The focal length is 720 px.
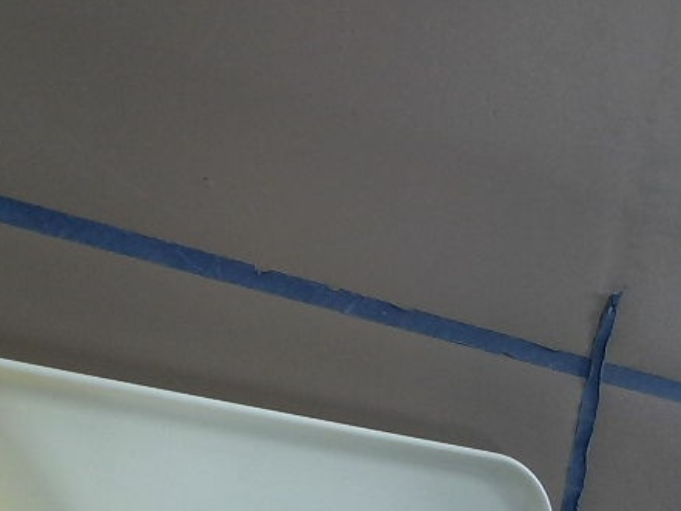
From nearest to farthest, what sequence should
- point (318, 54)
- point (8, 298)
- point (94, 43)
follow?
point (8, 298)
point (94, 43)
point (318, 54)

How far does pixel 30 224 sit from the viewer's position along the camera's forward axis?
28.2cm

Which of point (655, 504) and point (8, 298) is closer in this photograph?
point (8, 298)

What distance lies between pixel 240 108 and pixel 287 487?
0.159 m

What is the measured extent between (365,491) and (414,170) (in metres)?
0.143

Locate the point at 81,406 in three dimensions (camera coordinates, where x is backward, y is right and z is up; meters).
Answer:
(-0.275, -0.099, -0.058)

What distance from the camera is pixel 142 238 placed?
292 mm

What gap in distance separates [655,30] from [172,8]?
0.240m

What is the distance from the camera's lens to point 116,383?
27.6 centimetres

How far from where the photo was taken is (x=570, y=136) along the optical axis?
0.349 metres

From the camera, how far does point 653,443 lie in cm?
34.1

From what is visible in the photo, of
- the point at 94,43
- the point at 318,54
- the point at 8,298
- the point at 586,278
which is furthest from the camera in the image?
the point at 586,278

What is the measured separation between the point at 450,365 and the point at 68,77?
19.7cm

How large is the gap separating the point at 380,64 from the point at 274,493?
19.2cm

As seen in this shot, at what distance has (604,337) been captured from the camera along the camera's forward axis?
1.118 feet

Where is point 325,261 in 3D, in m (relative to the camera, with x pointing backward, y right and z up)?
(-0.310, -0.007, -0.003)

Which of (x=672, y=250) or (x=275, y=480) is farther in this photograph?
(x=672, y=250)

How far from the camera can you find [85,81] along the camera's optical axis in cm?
29.4

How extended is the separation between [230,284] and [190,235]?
0.026 metres

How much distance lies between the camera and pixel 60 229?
28.4 centimetres

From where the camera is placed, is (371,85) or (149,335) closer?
(149,335)

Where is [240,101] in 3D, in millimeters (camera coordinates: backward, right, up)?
(-309, -42, 64)

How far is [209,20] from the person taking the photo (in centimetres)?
31.0
